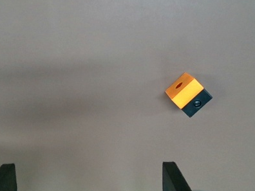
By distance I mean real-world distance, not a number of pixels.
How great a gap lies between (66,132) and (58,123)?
3.4 cm

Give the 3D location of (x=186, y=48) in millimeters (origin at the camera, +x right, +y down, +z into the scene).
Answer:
(145, -117, 626)

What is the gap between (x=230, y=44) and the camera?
629 millimetres

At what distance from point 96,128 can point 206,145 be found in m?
0.302

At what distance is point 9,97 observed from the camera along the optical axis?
2.074 feet

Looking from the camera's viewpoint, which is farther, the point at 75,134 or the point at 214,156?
the point at 214,156

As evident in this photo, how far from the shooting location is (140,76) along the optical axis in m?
0.639

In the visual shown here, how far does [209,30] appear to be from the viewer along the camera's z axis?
0.616 meters

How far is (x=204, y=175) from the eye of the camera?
2.408 ft

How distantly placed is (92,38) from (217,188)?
547mm

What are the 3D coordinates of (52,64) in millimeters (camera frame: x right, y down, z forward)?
(-189, -80, 615)

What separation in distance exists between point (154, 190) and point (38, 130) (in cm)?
36.9

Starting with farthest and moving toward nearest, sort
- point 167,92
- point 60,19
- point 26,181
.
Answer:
point 26,181
point 167,92
point 60,19

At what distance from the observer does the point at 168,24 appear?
60.6 centimetres

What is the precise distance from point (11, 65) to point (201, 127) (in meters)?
0.521

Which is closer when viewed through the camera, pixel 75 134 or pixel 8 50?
pixel 8 50

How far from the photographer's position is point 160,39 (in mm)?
615

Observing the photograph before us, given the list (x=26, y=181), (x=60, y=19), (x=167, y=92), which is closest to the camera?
(x=60, y=19)

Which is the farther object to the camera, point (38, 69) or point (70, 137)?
point (70, 137)

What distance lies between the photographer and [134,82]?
642 millimetres

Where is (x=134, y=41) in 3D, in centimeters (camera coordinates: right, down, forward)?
(1.6, -13.4, 61.2)

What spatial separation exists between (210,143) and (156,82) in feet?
0.743

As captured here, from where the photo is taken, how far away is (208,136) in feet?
2.294
